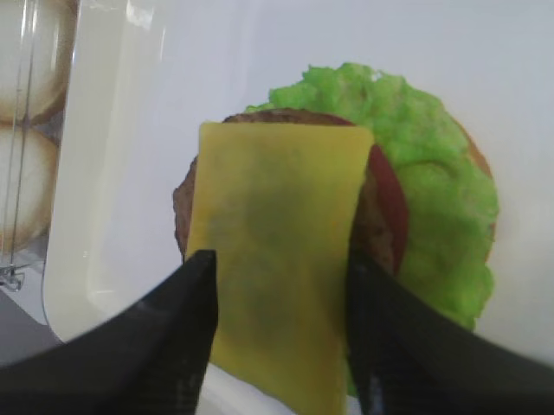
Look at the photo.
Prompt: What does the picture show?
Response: Dark gripper fingers reach over a yellow cheese slice on a burger patty with green lettuce, with round buns in a container at the left.

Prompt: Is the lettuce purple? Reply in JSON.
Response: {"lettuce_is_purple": false, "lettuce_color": "green"}

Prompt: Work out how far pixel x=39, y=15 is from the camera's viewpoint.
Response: around 236 mm

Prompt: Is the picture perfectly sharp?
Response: No, it's somewhat soft and blurry.

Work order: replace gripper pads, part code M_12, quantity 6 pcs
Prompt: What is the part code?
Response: M_12

